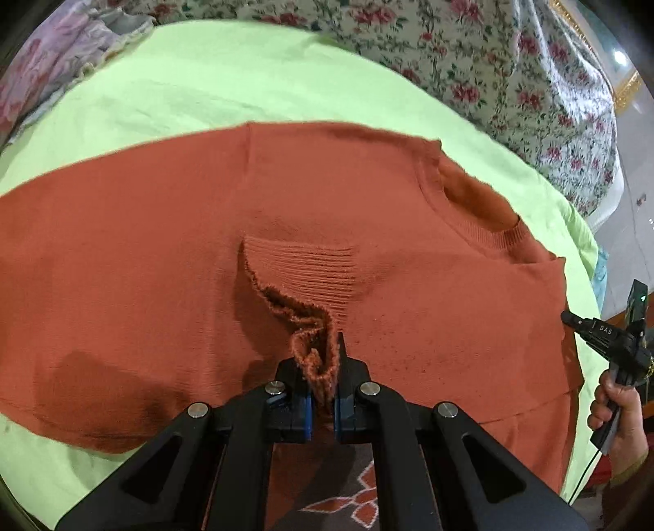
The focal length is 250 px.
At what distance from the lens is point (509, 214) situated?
22.7 cm

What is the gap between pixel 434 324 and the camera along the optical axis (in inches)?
6.42

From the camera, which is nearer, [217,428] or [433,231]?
[217,428]

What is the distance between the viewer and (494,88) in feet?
0.801

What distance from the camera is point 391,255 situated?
0.567 feet

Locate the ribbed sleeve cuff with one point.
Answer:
(314, 359)

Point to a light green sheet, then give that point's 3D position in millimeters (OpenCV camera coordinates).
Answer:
(204, 81), at (-115, -183, 169)

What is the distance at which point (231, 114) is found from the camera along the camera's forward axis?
17.6cm

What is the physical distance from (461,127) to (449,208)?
196 millimetres

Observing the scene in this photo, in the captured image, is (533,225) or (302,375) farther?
(533,225)

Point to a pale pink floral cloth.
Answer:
[49,70]

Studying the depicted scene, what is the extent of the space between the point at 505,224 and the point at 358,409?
266 millimetres

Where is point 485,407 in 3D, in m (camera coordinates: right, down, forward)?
(0.127, 0.107, 0.146)

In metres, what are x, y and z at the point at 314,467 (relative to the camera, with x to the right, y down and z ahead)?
(-0.005, 0.109, 0.109)

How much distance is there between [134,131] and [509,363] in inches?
14.89

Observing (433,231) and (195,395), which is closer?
(195,395)

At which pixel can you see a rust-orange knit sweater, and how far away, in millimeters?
[164, 261], 119 millimeters

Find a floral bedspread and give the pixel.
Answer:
[511,74]

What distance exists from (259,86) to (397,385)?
0.922ft

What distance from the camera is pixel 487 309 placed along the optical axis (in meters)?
0.180

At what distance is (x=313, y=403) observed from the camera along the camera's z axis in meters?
0.080

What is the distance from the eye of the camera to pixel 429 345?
0.510 feet
